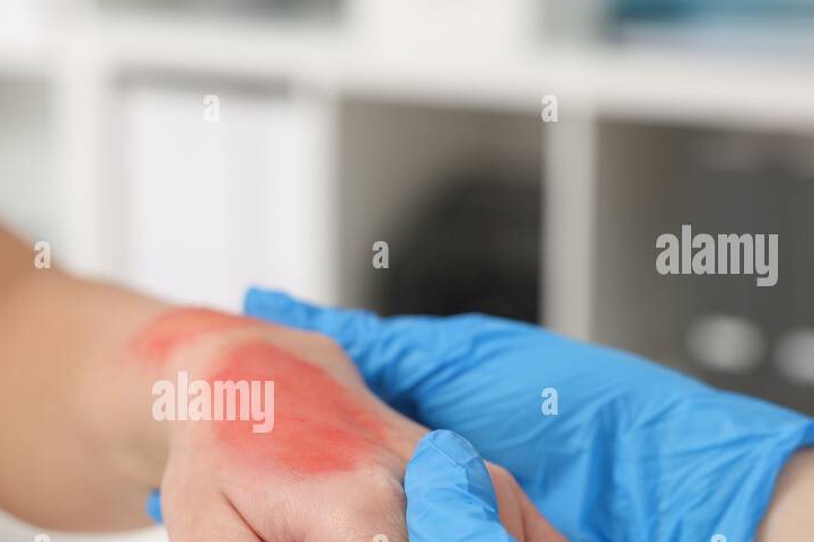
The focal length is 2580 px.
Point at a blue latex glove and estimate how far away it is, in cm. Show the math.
Location: (595, 443)
Edge pixels: (248, 293), (754, 531)
Span in the image = sqrt((754 - 248)^2 + (531 - 293)^2) = 559 px
True span: about 19.2 cm
Depth = focal length * true span / span in the image = 2580 * 19.2 / 559 = 88.6 cm
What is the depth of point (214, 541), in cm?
79.3
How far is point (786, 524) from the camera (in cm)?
86.3
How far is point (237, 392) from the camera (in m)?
0.872
